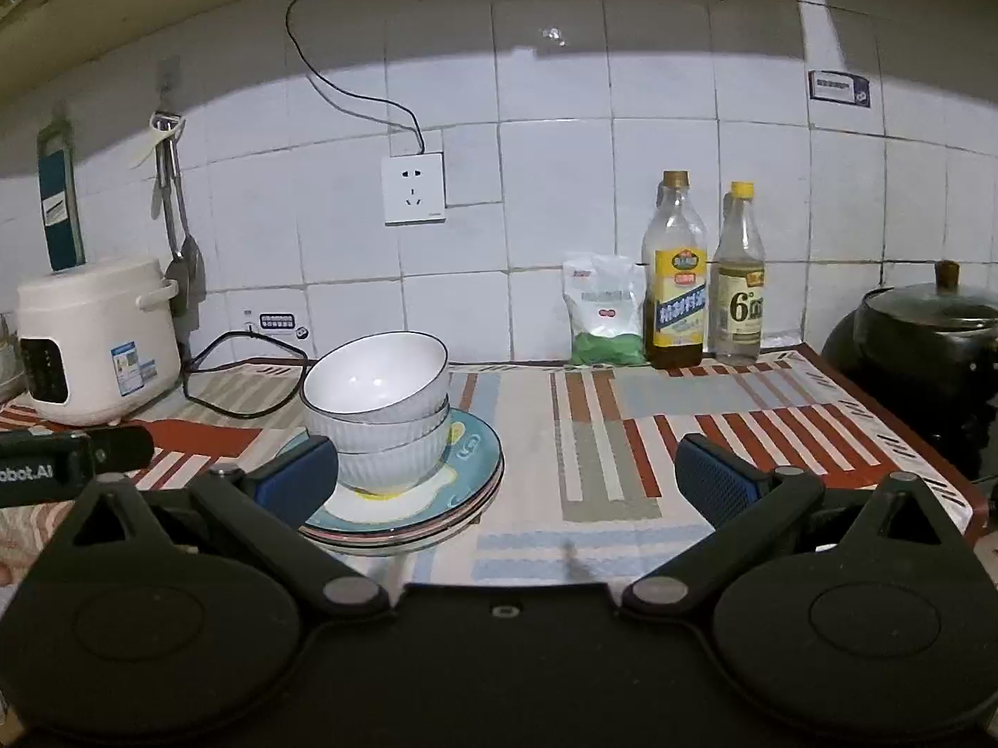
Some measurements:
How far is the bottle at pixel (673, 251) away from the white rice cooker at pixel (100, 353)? Around 75.3 cm, point to point.
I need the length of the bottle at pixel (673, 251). 25.8 cm, roughly.
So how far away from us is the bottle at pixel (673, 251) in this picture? Maybe 63.5 cm.
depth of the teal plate 44.1 cm or so.
